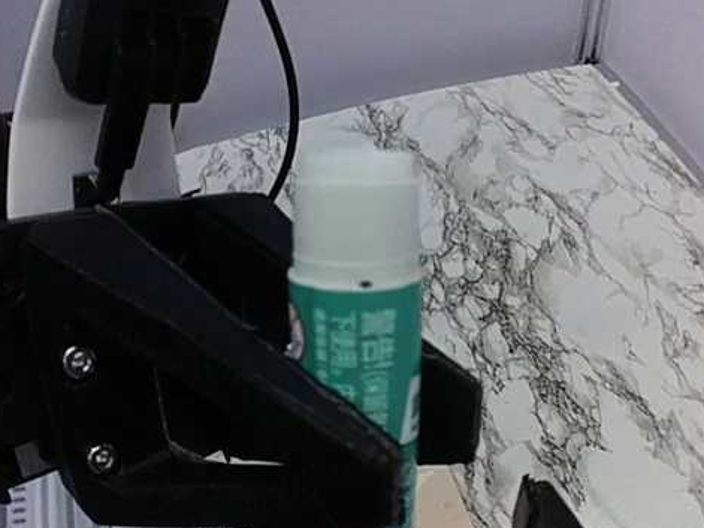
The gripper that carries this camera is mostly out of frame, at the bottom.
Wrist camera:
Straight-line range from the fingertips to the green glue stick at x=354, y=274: 0.06 m.
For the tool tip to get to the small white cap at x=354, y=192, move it 0.01 m left, 0.07 m up and 0.00 m back.
